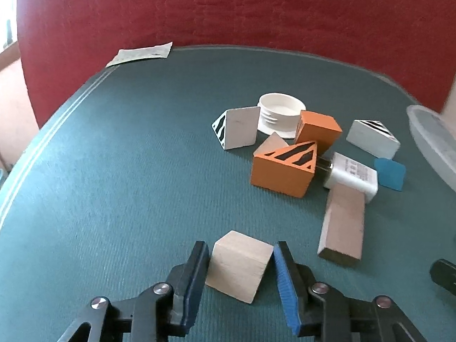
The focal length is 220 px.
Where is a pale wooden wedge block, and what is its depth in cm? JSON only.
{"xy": [240, 271], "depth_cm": 10.9}
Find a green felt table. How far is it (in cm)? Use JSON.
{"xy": [118, 189], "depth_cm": 15.4}
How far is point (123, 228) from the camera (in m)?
0.133
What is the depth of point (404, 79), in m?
0.555
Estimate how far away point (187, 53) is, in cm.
39.8
